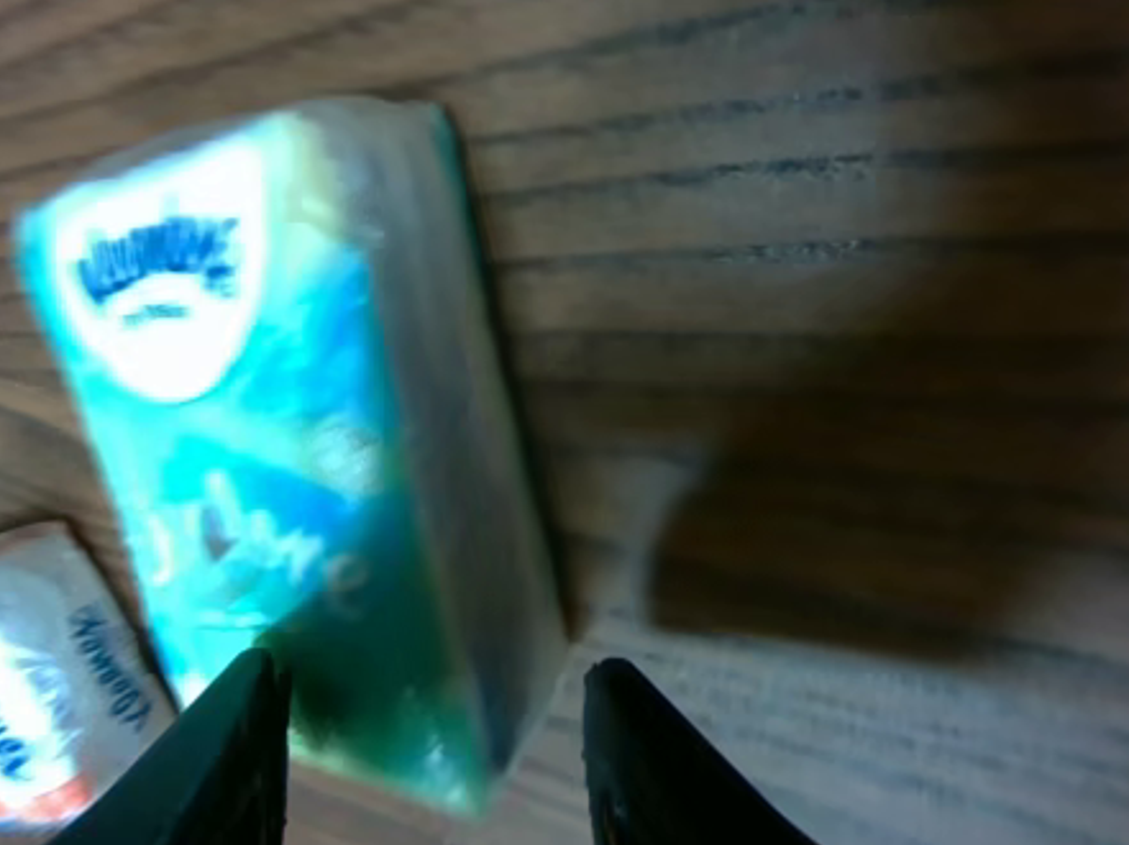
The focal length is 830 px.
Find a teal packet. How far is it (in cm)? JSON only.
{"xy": [247, 265], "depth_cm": 7.9}
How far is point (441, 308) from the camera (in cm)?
8.9
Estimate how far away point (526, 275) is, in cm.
9.6
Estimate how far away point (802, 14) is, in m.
0.07
